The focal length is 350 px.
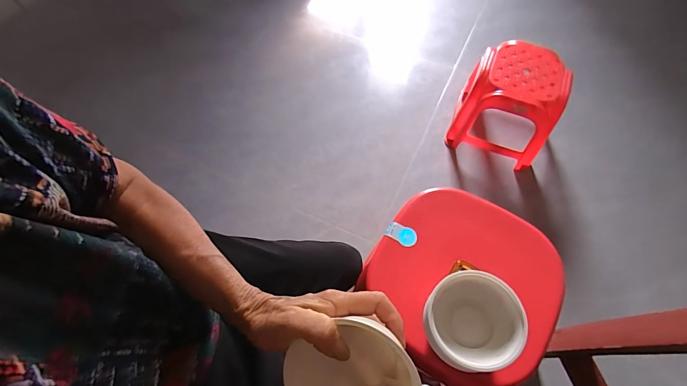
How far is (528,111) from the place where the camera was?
38.77 inches

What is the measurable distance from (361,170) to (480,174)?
0.405 meters

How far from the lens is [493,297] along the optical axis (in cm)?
45.9

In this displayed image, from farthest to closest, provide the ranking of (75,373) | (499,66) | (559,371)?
(499,66), (559,371), (75,373)

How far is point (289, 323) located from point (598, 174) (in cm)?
137.3

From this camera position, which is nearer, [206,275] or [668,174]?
[206,275]

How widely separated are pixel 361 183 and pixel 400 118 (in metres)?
0.299

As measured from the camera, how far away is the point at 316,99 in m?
1.308

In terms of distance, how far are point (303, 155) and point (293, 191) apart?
14.6cm

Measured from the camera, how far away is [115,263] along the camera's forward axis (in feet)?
0.846

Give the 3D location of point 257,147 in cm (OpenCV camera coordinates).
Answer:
(-29.9, -16.0, 121.3)

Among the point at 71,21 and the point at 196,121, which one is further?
the point at 71,21

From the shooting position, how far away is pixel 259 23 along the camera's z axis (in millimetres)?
1525

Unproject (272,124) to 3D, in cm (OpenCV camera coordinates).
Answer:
(-25.4, -24.4, 125.1)

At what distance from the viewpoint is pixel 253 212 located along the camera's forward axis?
1.138m

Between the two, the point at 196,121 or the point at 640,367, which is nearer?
the point at 640,367

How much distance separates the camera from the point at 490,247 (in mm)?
570

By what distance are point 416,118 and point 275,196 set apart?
567mm

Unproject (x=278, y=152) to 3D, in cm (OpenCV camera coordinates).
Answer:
(-22.1, -13.9, 119.0)

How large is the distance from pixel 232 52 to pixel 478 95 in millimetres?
995

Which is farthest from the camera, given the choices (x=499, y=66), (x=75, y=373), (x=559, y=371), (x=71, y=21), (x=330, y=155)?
(x=71, y=21)

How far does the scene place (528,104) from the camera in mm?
971

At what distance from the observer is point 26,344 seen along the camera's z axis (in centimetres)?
20.3
